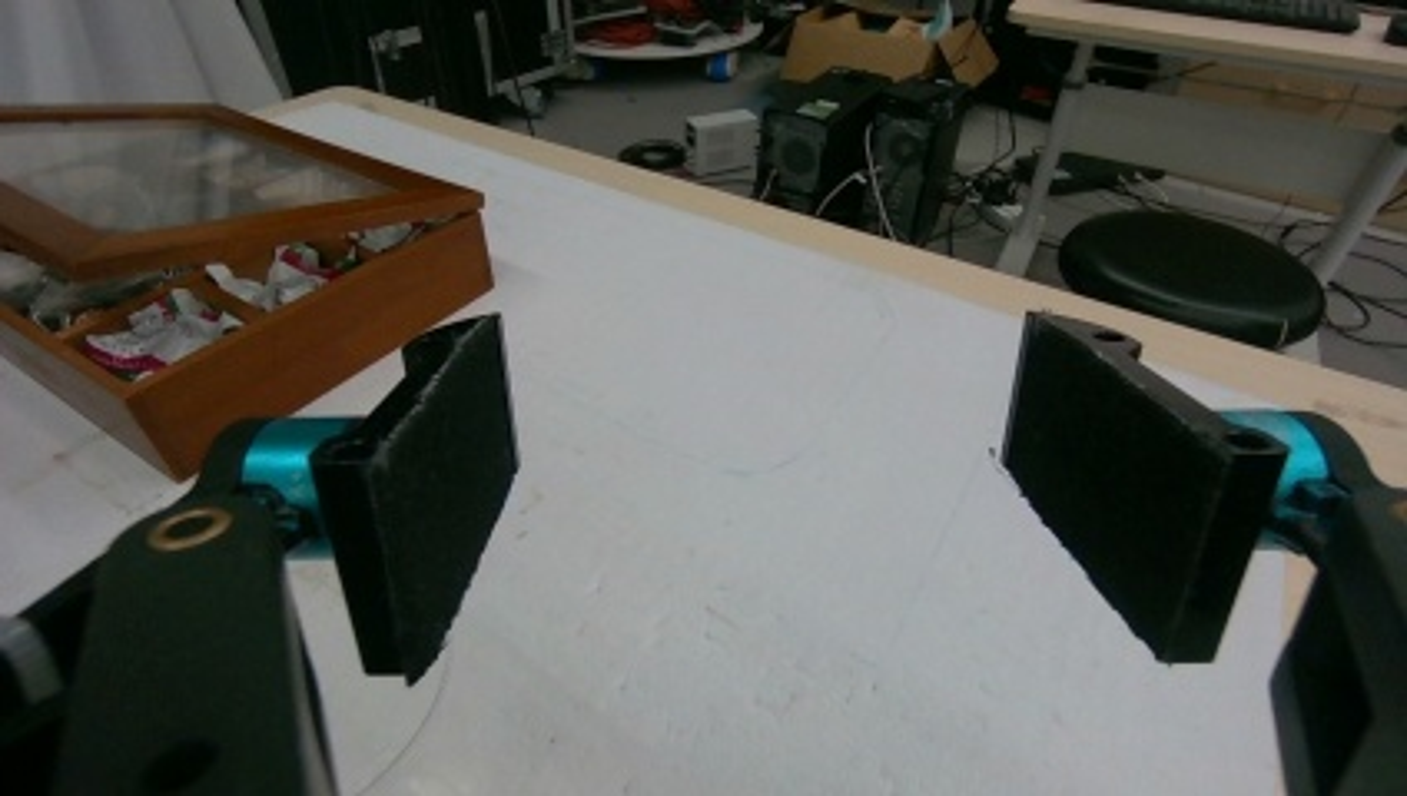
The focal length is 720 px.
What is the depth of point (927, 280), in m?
0.484
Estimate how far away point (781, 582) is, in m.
0.284
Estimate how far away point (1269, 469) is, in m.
0.069
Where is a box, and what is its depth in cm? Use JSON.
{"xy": [857, 34], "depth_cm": 234.3}
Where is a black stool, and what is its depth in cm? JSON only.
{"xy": [1176, 266], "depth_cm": 92.3}
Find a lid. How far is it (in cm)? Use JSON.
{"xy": [217, 190], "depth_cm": 41.1}
